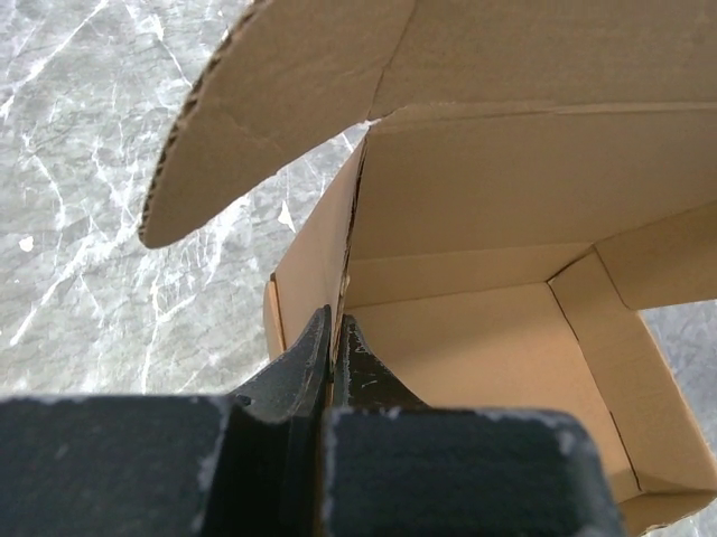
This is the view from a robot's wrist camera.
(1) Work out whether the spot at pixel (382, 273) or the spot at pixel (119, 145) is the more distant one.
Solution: The spot at pixel (119, 145).
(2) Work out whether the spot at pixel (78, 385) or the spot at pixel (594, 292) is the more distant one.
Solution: The spot at pixel (594, 292).
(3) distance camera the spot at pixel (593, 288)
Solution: 336 millimetres.
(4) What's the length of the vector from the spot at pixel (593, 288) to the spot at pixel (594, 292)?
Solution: 4 millimetres.
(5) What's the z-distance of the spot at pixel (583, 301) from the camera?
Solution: 343 millimetres.
